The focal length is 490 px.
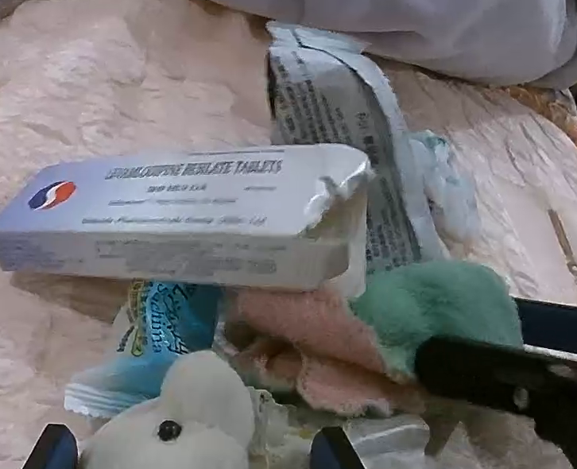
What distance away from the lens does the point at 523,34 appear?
0.296m

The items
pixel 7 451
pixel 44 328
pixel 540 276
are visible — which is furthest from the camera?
pixel 540 276

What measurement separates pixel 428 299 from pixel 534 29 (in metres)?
0.260

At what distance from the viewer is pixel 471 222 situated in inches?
9.27

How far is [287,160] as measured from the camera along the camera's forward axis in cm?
14.7

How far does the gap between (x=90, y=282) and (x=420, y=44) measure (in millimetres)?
230

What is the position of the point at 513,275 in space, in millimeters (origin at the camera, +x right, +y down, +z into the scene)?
(124, 17, 247)

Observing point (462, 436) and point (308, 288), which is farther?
point (462, 436)

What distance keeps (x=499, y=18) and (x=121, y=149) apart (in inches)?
9.64

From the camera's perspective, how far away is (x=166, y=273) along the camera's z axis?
0.441ft

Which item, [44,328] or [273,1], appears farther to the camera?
[273,1]

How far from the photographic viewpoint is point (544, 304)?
0.189 metres

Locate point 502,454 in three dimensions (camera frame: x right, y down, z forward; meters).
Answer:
(0.093, 0.085, 0.176)

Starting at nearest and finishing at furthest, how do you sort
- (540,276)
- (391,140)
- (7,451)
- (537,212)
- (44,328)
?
(7,451) < (44,328) < (391,140) < (540,276) < (537,212)

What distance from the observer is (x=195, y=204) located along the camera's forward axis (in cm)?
13.6

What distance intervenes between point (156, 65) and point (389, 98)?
0.457 feet

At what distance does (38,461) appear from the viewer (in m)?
0.083

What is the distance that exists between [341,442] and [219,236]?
0.060 metres

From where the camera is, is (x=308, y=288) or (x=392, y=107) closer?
(x=308, y=288)

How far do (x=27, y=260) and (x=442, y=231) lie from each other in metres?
0.171

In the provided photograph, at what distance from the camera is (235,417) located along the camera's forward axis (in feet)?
0.348

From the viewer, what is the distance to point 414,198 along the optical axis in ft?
0.597

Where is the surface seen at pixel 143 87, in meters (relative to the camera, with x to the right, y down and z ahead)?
(-0.072, -0.079, 0.241)
